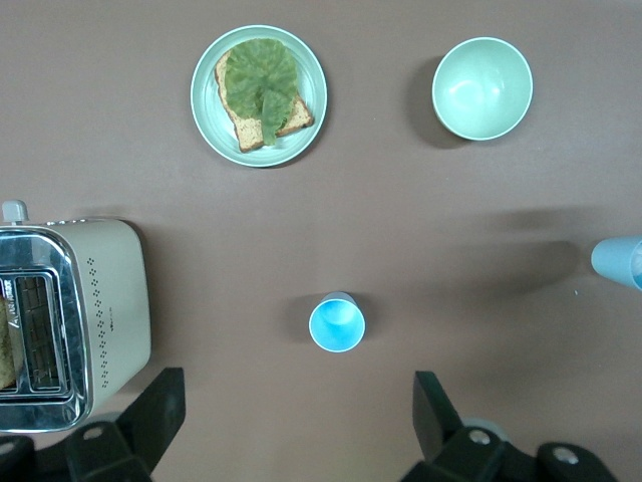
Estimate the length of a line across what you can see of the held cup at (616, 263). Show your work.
True span ~ 6.1 cm
Edge pixels: (616, 238), (616, 281)
Span in pixels = 281 - 238 = 43 px
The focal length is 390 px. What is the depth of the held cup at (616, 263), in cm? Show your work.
Depth = focal length * true span / span in pixels = 390 * 6.1 / 43 = 55.3 cm
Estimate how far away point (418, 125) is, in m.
0.581
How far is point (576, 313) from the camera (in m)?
0.612
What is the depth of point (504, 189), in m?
0.590
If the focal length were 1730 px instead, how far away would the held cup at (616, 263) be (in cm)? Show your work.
Depth = focal length * true span / span in pixels = 1730 * 6.1 / 43 = 245.4 cm
